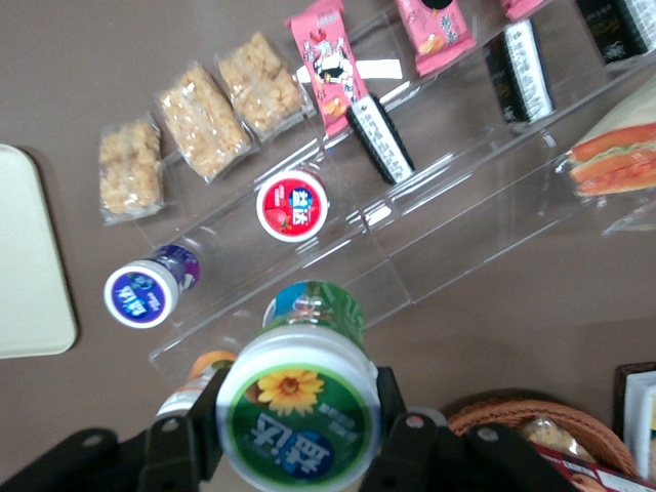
Distance from the green gum at column 300, row 408 to the spot at column 443, row 228? Tell me briefly.
They're about 386 millimetres apart.
Distance from the spot at column 457, row 331 to the tray at column 31, row 267? Tell me briefly.
They're about 548 millimetres apart.
Distance from the spot at column 82, row 177 to the spot at column 467, row 345? Tell me briefly.
They're about 523 millimetres apart.
Distance from the spot at column 254, row 402 to the spot at column 576, row 295? Tell me briefly.
They're about 495 millimetres apart.
The green gum at column 300, row 408 or the tray at column 31, row 267: which one is farther away from the camera? Tell me briefly.
I'd go with the tray.
